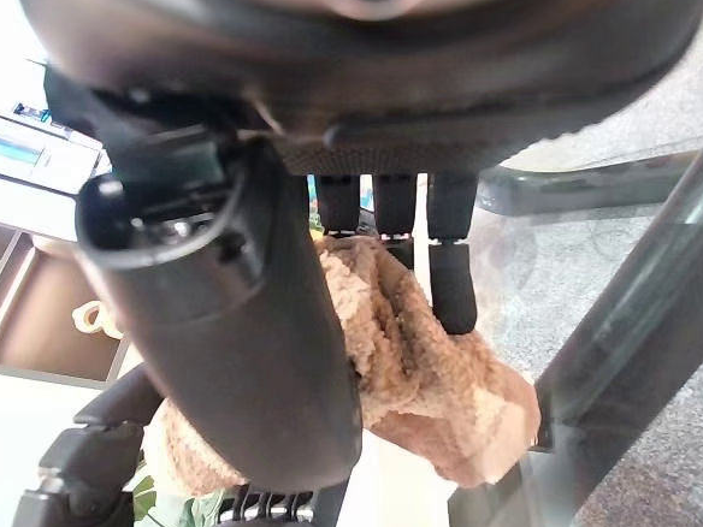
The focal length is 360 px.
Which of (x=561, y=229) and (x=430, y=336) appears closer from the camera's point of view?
(x=430, y=336)

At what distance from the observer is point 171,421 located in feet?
0.42

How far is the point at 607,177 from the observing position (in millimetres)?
563

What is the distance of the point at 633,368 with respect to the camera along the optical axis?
8.48 inches

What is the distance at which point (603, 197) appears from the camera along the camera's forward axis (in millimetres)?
606

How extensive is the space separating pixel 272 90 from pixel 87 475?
177 mm

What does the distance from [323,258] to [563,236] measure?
2.321 feet

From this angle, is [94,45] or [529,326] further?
[529,326]

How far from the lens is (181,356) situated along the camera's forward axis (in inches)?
2.27

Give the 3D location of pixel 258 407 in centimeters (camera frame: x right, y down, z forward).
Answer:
(-1.7, 2.7, 6.6)

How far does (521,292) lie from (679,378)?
0.55 m

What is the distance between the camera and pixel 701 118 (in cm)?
55.0

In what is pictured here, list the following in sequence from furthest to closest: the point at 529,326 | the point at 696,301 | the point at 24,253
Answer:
the point at 24,253 > the point at 529,326 > the point at 696,301

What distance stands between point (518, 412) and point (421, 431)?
33mm

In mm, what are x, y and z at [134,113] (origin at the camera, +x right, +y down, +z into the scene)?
(-30, -20, 51)

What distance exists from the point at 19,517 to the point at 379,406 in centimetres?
16.6

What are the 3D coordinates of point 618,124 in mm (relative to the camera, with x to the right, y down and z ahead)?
(500, -260, 678)

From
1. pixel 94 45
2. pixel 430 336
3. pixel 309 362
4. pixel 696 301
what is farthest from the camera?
pixel 696 301

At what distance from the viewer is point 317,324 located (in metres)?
0.07

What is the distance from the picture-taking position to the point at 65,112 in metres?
0.05

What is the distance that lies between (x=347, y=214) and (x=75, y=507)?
0.16 meters

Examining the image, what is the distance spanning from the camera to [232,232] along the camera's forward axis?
0.05 m

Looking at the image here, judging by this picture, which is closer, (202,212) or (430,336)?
(202,212)
